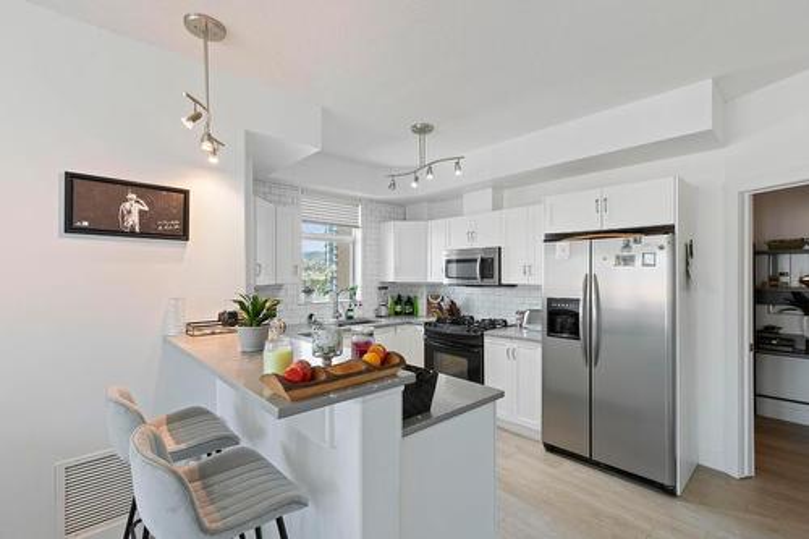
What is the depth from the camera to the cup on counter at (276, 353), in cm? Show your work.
Opposite edges: (279, 337), (279, 374)
True size parallel to the image plane ≈ 13.9 cm
Size in pixels = 374 − 337 = 37 px
Focal length ≈ 390 px
Depth = focal length × true size ÷ size in pixels = 390 × 13.9 ÷ 37 = 146.5 cm
